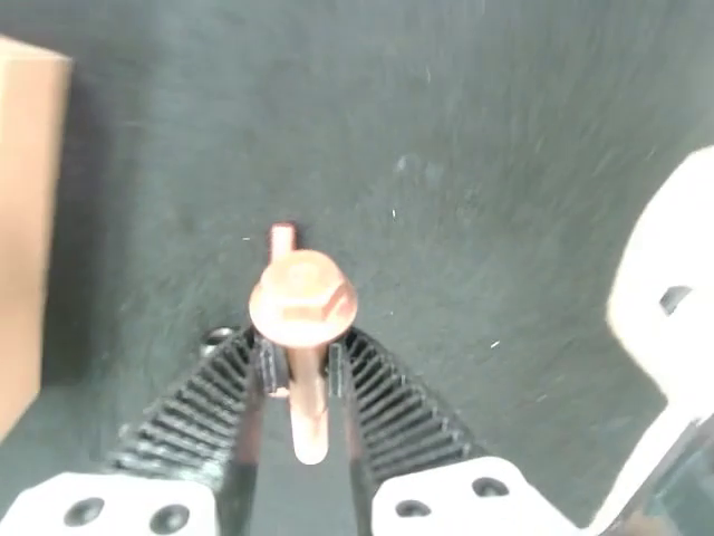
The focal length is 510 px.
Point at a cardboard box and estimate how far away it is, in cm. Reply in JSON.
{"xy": [26, 225], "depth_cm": 18.8}
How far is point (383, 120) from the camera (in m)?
0.194
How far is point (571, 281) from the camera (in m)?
0.212
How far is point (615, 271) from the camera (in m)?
0.210
